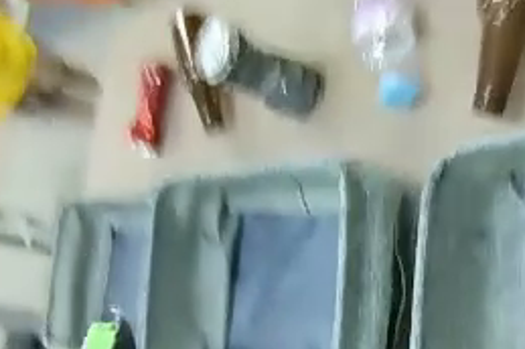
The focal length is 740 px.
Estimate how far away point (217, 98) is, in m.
0.890
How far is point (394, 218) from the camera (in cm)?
58.6
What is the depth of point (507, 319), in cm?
51.6
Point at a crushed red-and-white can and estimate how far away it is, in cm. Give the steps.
Position in the image: (151, 104)
Opposite edges: (143, 148), (157, 64)
Size in the image = sqrt((157 - 143)^2 + (148 - 64)^2) = 85 px
Physical size: about 11.9 cm
Depth = focal length * physical size / size in the image = 740 * 11.9 / 85 = 103.6 cm
